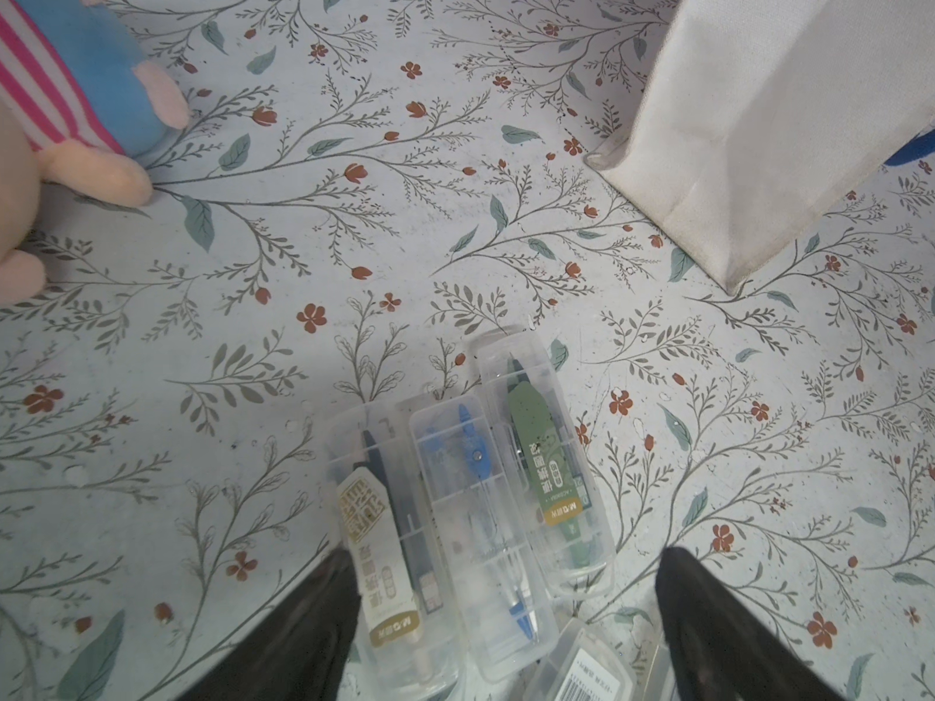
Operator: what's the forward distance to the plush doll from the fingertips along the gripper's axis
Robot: About 6.4 inches along the axis.
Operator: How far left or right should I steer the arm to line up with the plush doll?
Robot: It's 8.4 inches to the left.
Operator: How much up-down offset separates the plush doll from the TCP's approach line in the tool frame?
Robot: Around 4.0 inches up, I think.
